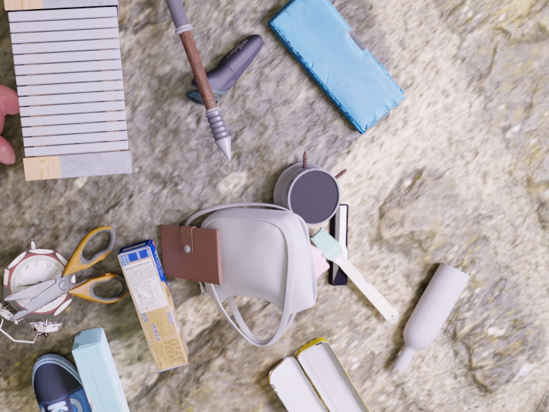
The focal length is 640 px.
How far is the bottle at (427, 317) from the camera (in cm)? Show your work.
Edge pixels: (456, 268), (395, 370)
True span across the view: about 20.2 cm
Span in pixels = sqrt((456 - 395)^2 + (370 - 268)^2) = 119 px
Distance from the camera = focal length * true span / span in pixels = 640 * 20.2 / 119 = 108.6 cm
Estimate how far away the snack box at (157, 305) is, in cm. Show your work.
Edge pixels: (133, 244), (175, 368)
True span across the view: about 20.9 cm
Span in pixels = sqrt((175 - 133)^2 + (368 - 244)^2) = 131 px
Distance from the camera = focal length * true span / span in pixels = 640 * 20.9 / 131 = 102.1 cm
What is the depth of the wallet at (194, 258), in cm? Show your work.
Edge pixels: (162, 254), (221, 254)
True span across the view: about 9.2 cm
Span in pixels = 221 - 162 = 59 px
Distance from the camera = focal length * true span / span in pixels = 640 * 9.2 / 59 = 99.8 cm
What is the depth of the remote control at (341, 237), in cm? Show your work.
Edge pixels: (338, 205), (337, 285)
True span across the view: about 13.4 cm
Span in pixels = sqrt((338 - 337)^2 + (285 - 205)^2) = 80 px
Distance from the camera = focal length * true span / span in pixels = 640 * 13.4 / 80 = 107.2 cm
